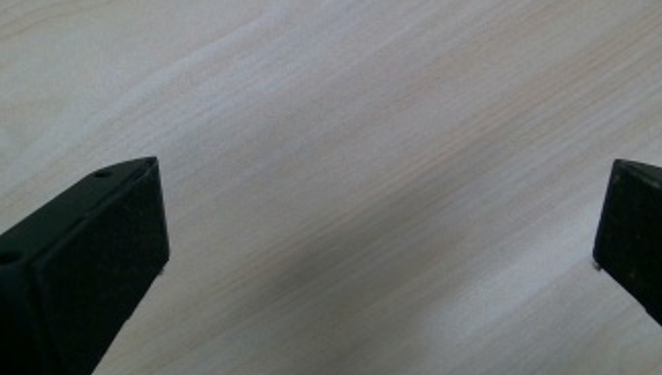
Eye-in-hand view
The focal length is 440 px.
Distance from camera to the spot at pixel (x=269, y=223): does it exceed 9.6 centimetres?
Yes.

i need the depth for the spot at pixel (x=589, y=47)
Roughly 14.4 centimetres.

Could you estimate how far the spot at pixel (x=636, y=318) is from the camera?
Roughly 13.6 centimetres.

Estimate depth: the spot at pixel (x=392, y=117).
Roughly 14.4 centimetres.

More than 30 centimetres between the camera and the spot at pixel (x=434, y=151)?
No.

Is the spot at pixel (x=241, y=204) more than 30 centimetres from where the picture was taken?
No.

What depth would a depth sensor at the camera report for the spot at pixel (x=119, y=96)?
Roughly 14.6 centimetres.

